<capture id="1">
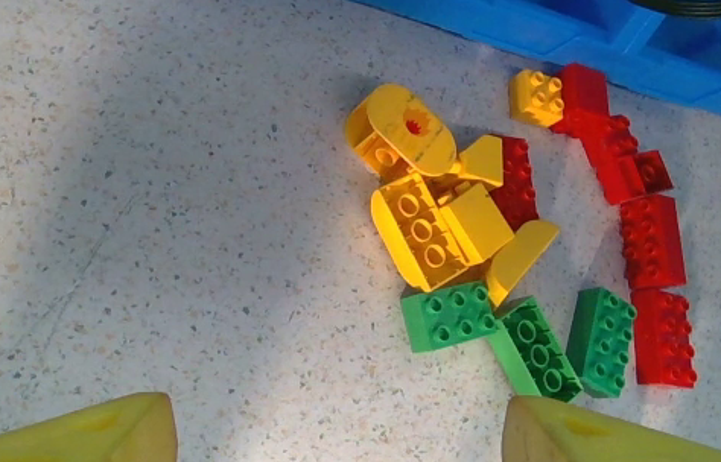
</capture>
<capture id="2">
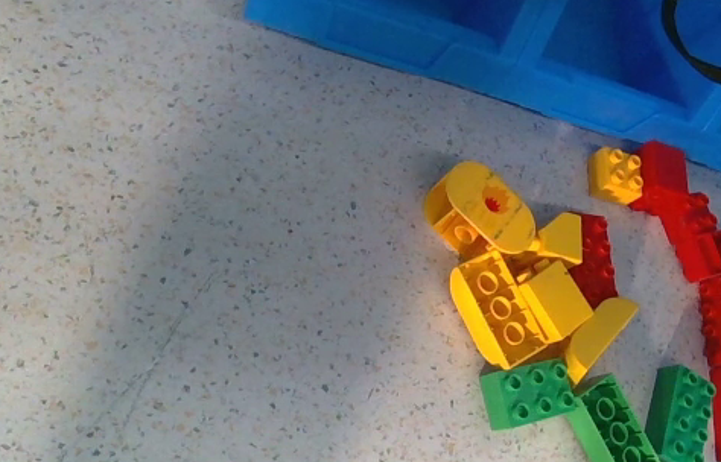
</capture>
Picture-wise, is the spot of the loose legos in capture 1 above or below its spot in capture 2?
above

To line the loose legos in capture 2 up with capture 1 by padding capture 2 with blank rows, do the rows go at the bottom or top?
bottom

